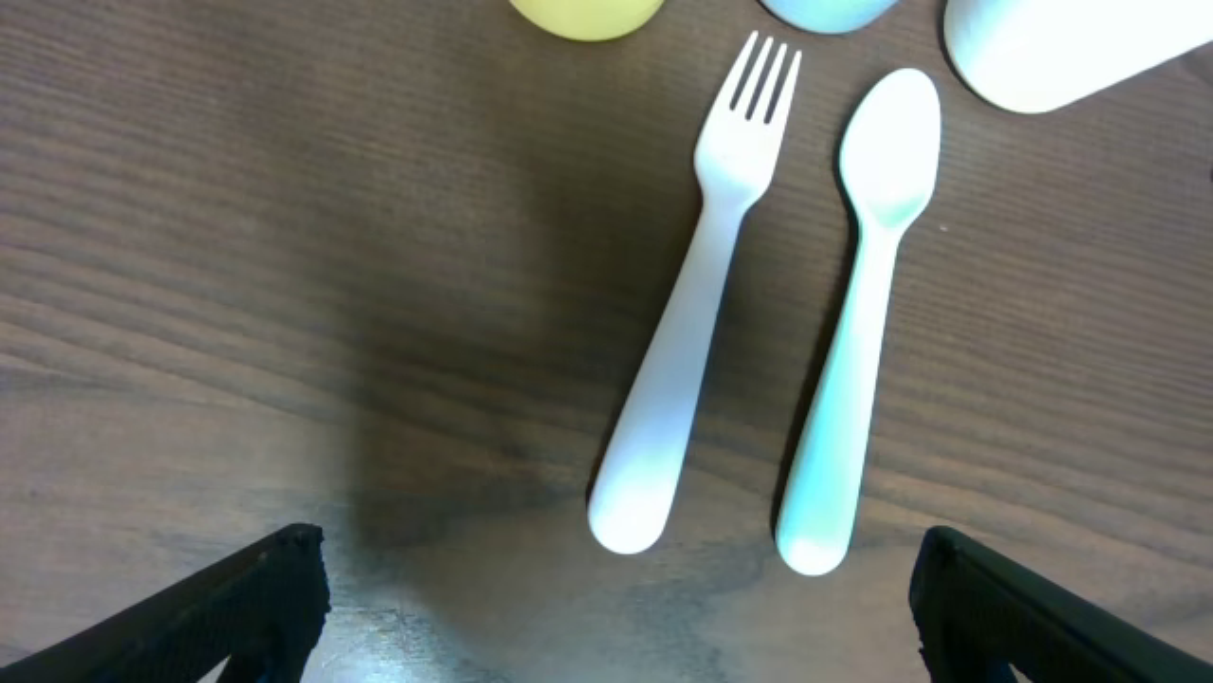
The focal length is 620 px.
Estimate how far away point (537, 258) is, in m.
0.181
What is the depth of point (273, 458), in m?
0.163
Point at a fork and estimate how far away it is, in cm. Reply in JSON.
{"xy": [743, 135], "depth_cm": 19.3}
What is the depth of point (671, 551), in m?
0.175
